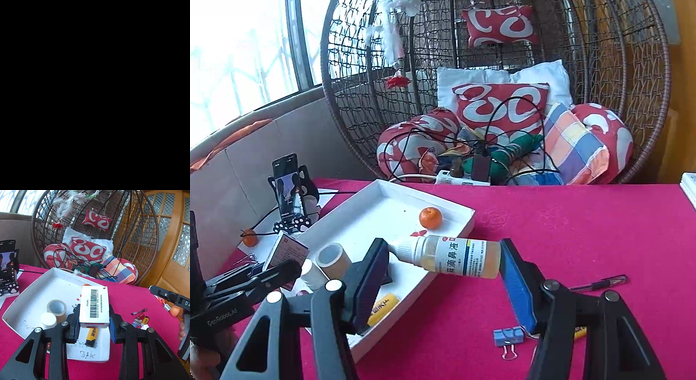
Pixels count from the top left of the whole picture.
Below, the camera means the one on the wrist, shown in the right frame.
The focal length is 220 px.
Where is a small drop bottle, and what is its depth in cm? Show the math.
Location: (455, 257)
Edges: (442, 273), (445, 236)
Apparent size = sqrt((445 - 442)**2 + (273 - 236)**2) = 37 px
Actual size ~ 2.0 cm
Depth = focal length * actual size / apparent size = 220 * 2.0 / 37 = 11.9 cm
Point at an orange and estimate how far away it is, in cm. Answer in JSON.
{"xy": [429, 217], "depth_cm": 37.3}
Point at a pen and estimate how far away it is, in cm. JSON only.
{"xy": [598, 285], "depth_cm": 21.6}
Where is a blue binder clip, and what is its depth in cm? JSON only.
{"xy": [508, 336], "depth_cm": 19.3}
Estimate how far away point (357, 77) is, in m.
0.640
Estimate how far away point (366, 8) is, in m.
0.556
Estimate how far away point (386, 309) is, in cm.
24.9
